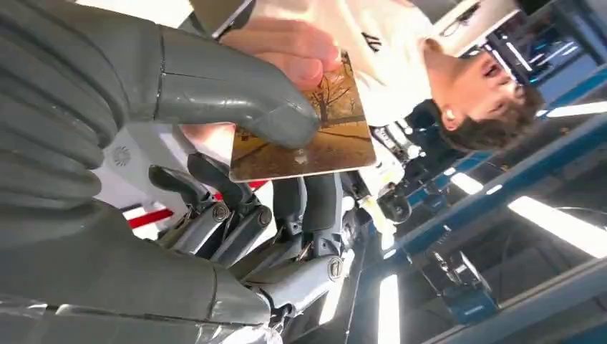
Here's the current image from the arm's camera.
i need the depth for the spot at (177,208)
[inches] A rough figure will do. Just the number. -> 56
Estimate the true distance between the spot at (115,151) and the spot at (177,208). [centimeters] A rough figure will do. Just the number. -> 36
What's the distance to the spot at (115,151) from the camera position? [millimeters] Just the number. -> 1345
